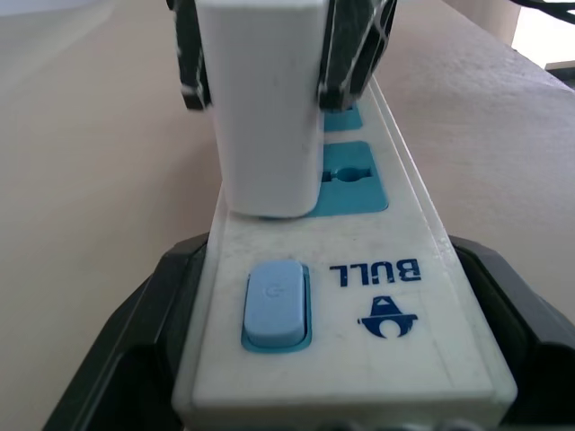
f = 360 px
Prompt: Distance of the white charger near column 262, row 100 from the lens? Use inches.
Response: Close to 3 in.

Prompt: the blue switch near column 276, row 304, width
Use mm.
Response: 11 mm, roughly.

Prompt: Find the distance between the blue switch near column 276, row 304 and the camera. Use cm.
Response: The camera is 7 cm from the blue switch near column 276, row 304.

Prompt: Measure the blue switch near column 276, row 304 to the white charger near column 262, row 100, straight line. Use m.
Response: ~0.04 m

